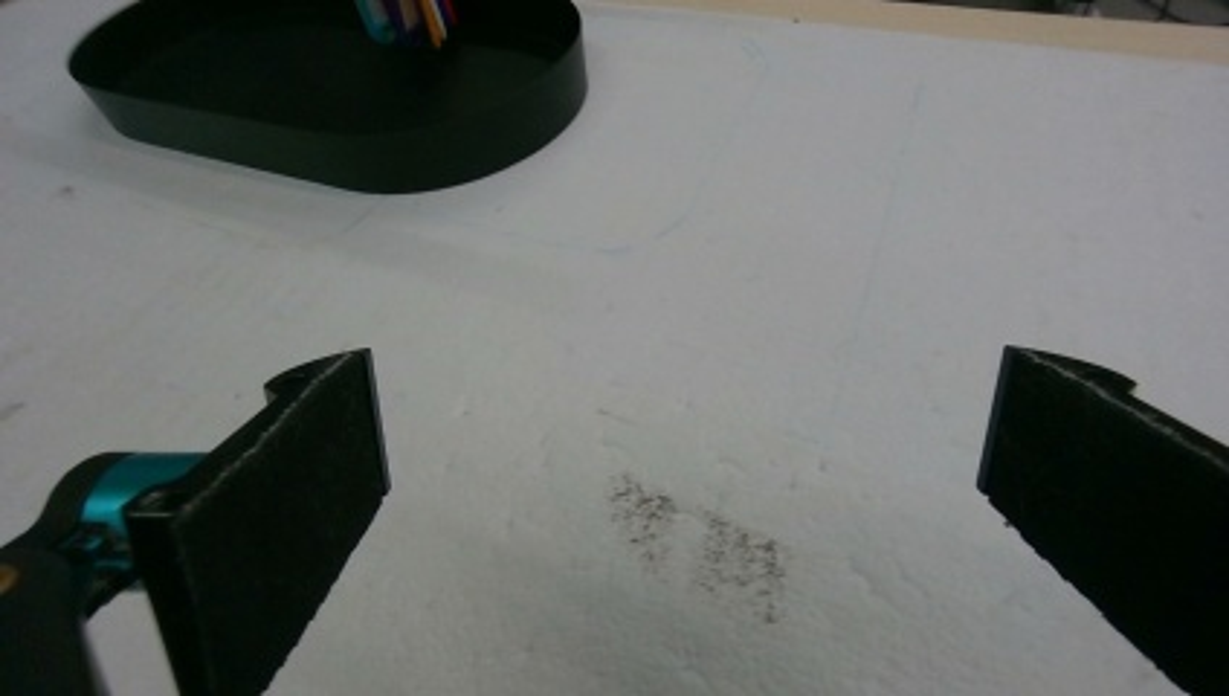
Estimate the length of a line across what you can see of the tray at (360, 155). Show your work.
Real span: about 25.0 cm
Edges: (88, 97), (584, 97)
Span in the image = 584 - 88 = 496 px
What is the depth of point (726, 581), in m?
0.160
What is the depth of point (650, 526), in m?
0.171
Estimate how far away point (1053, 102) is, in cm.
27.3
